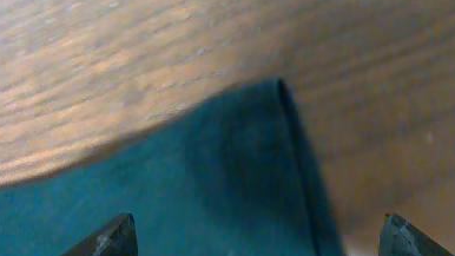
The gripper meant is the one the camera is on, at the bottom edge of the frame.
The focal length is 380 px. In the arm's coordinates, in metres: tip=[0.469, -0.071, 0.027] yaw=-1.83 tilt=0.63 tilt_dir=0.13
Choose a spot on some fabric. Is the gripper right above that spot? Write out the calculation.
Fabric: at (215, 183)
Spot straight below the gripper: (284, 225)
Error right in the image ≈ -0.025 m
Error up in the image ≈ 0.013 m
Image right, in the arm's axes = (cos(yaw), sin(yaw)) = (cos(-1.83), sin(-1.83)) = (-0.256, -0.967)
Image up, in the arm's axes = (-sin(yaw), cos(yaw)) = (0.967, -0.256)
Move = error right · image right + error up · image up = -0.025 · (-0.256, -0.967) + 0.013 · (0.967, -0.256) = (0.019, 0.021) m
Goal = tip + move = (0.469, -0.071) + (0.019, 0.021) = (0.488, -0.050) m
Length of the move = √(0.019² + 0.021²) = 0.028 m
Lined up (within 0.02 m)? 0.028 ≥ 0.02, so no
